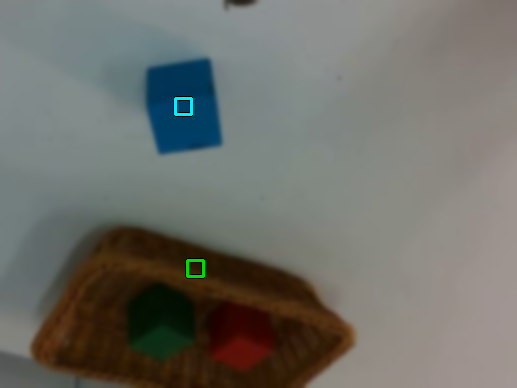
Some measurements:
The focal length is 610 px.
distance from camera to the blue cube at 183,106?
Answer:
17.1 inches
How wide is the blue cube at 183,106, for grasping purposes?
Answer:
1.9 inches
